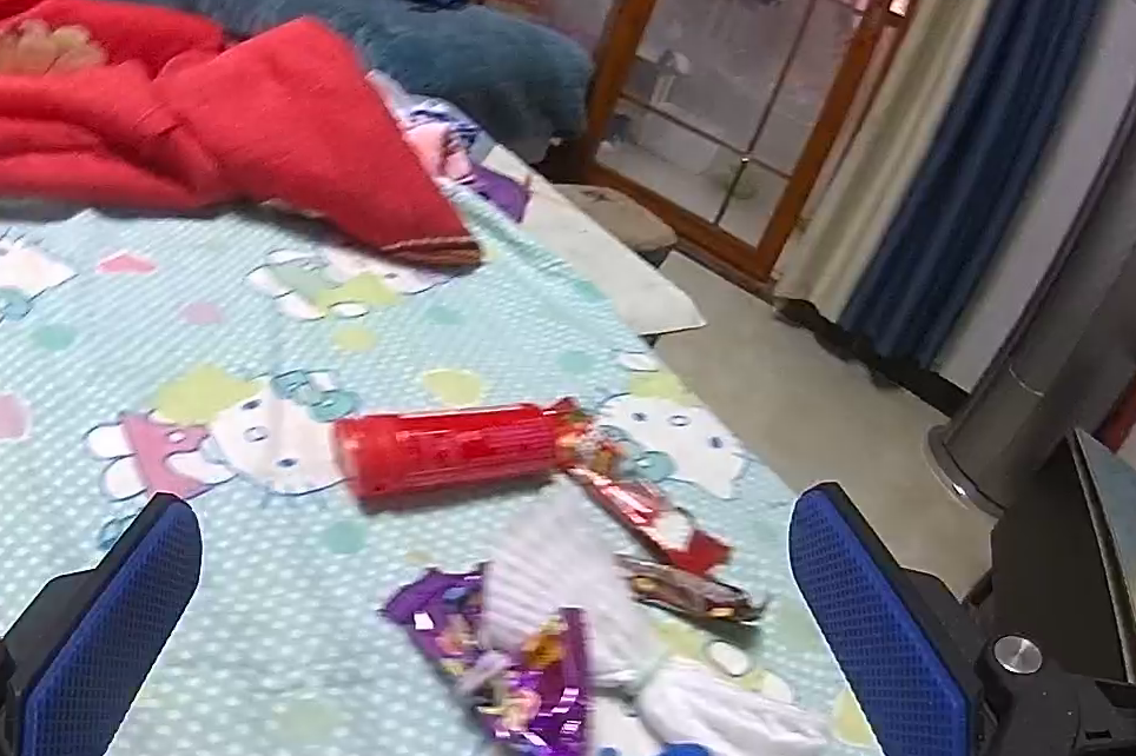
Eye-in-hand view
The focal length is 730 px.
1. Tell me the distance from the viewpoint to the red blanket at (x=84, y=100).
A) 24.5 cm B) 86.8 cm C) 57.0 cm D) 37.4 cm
D
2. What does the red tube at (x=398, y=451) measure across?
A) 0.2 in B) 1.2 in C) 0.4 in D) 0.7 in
B
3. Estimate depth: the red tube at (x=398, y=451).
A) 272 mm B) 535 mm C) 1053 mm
A
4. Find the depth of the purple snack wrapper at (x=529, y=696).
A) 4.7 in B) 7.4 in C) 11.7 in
B
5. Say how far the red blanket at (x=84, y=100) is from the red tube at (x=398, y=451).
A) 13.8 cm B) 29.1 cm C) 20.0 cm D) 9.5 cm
B
